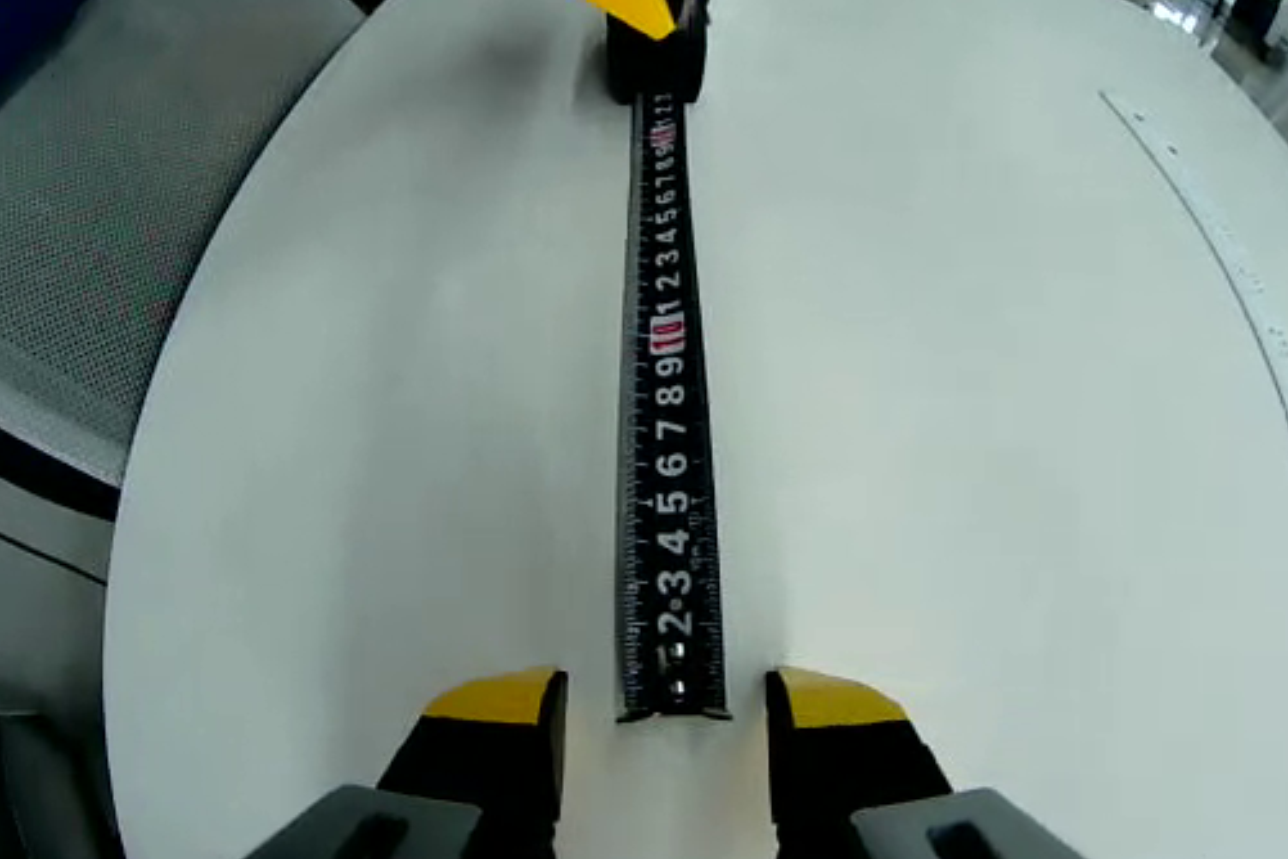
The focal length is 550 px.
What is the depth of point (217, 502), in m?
0.158
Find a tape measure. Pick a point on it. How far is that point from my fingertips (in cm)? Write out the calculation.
Where the fingertips would meet: pixel (666, 666), depth ≈ 12.5 cm
Tape measure: pixel (669, 623), depth ≈ 12.0 cm
Ahead = object depth - fingertip depth = 12.0 - 12.5 = -0.5 cm
Right of the fingertips ≈ 0.0 cm
Down from the fingertips ≈ -1.4 cm
Straight-line distance = √(ahead² + right² + down²) = √((-0.5)² + 0.0² + (-1.4)²) = 1.5 cm
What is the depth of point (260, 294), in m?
0.198
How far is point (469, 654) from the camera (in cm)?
13.4
